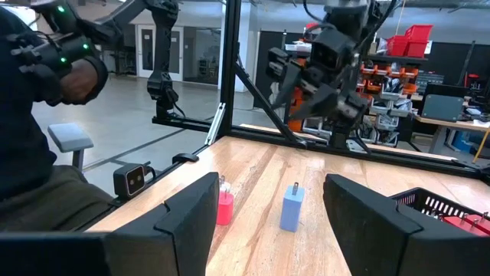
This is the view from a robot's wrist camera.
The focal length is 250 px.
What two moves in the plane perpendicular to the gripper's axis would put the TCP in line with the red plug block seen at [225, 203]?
To line the gripper up with the red plug block seen at [225, 203] in its own frame, it should move 42 mm to the left and 172 mm down.
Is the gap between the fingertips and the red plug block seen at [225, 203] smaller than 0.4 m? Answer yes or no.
Yes
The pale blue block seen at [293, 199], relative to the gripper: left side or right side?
The pale blue block seen at [293, 199] is positioned to the gripper's right.
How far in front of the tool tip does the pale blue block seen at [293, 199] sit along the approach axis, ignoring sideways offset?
Counting only the direction the gripper points, the pale blue block seen at [293, 199] is ahead of the jaw tips by 222 mm.
